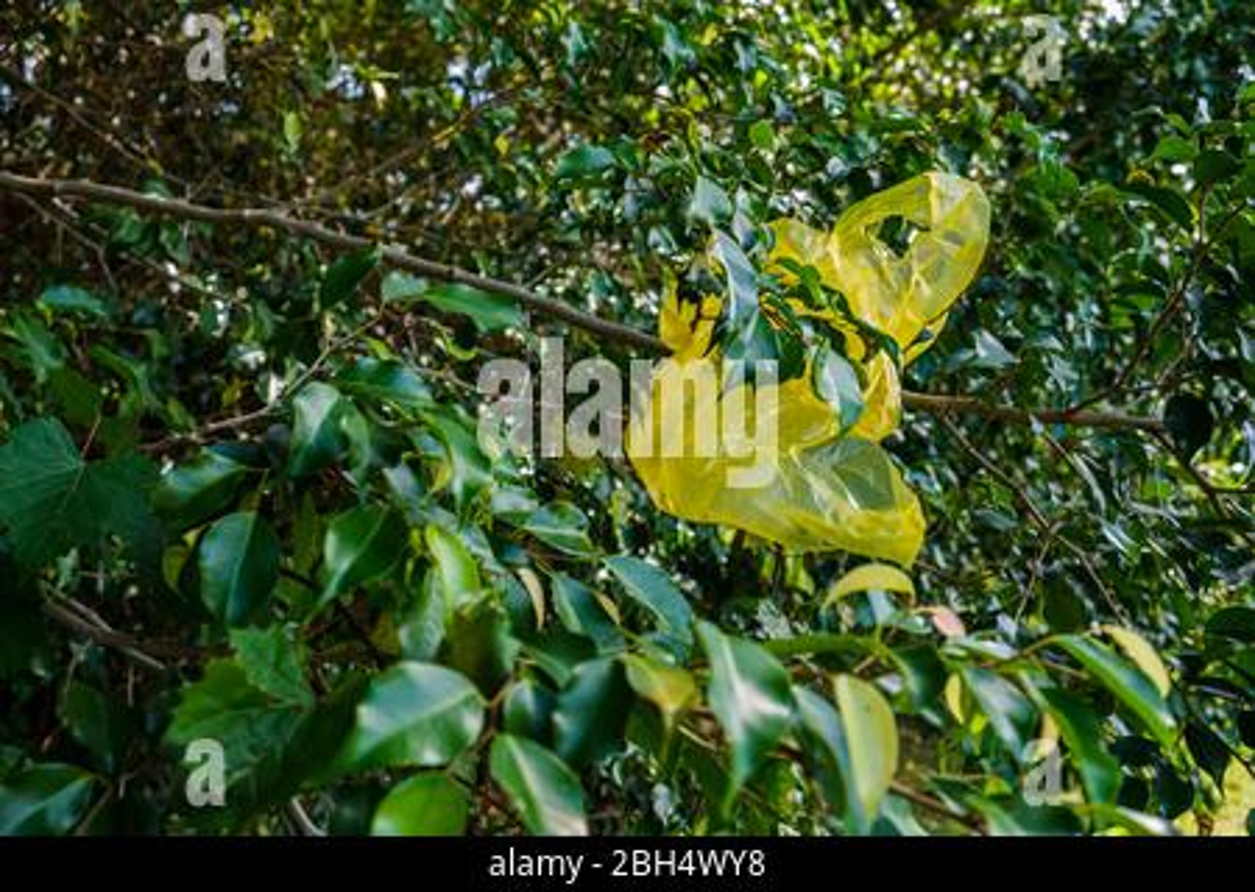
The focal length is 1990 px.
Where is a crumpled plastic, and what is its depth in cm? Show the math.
Location: (804, 425)
Opposite edges: (715, 522), (963, 179)
Size in pixels = √((963 - 715)² + (522 - 179)²) = 423 px
Actual size ≈ 30.0 cm
Distance = focal length · actual size / size in pixels = 1990 · 30.0 / 423 = 141.1 cm
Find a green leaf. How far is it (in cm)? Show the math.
Location: (746, 698)
Opposite edges: (712, 625), (759, 762)
Size in pixels = √((759 - 712)² + (762 - 625)²) = 145 px
Actual size ≈ 7.2 cm
Distance = focal length · actual size / size in pixels = 1990 · 7.2 / 145 = 98.8 cm
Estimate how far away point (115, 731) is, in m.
1.113
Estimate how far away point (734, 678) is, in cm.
99.6
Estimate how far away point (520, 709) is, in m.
1.022
